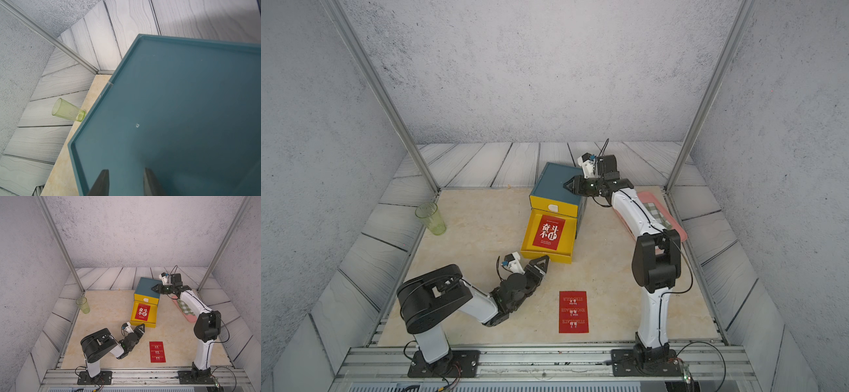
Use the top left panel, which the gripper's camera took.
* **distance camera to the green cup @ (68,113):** 21.7 in
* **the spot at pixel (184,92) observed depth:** 4.2 in
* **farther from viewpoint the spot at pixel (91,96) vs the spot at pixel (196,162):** the spot at pixel (91,96)
